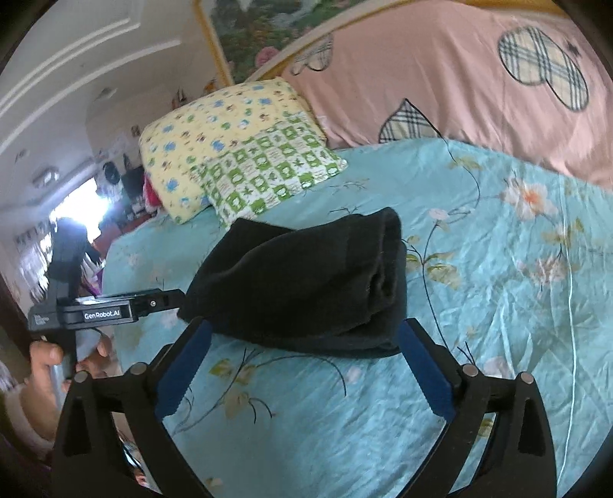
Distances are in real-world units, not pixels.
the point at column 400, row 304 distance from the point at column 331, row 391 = 9.0 centimetres
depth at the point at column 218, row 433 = 15.2 centimetres
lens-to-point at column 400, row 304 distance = 17.1 centimetres
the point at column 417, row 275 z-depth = 23.5 centimetres
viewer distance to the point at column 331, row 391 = 16.8 centimetres
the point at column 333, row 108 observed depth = 56.6 centimetres
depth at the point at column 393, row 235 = 20.5 centimetres
